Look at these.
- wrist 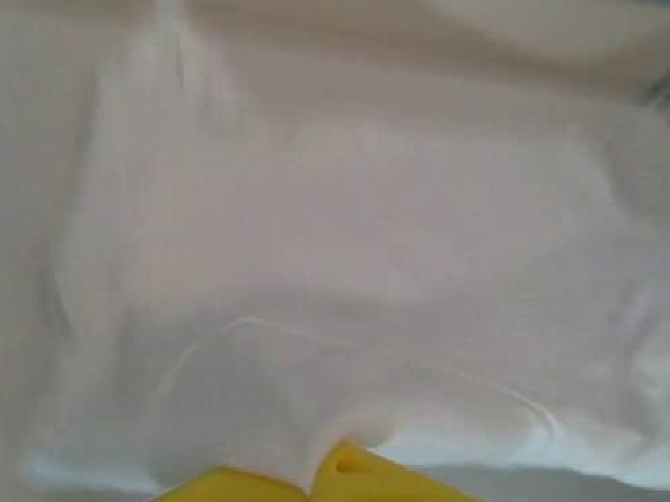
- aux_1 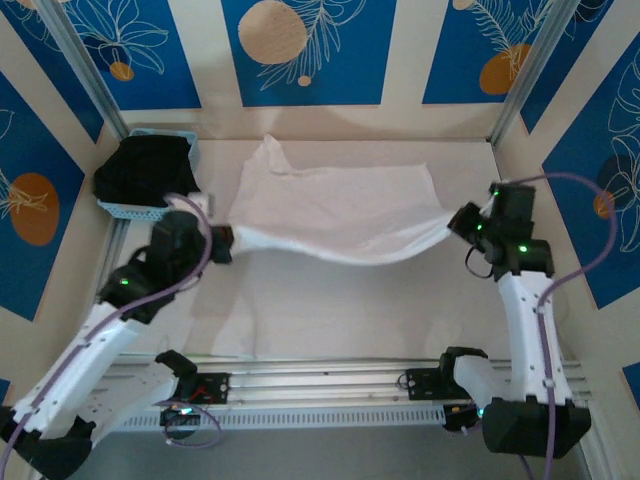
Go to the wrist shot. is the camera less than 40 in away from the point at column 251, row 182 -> yes
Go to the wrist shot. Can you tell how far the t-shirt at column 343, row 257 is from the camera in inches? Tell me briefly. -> About 18.8 in.
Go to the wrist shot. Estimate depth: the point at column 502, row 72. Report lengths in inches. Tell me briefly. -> 29.4 in.
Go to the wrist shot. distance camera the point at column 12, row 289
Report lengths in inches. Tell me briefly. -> Close to 14.2 in.
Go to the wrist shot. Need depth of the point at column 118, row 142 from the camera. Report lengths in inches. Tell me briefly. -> 18.2 in from the camera.
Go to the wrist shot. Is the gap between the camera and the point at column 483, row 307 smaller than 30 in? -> yes
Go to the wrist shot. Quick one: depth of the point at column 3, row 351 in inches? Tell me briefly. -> Maybe 13.3 in.
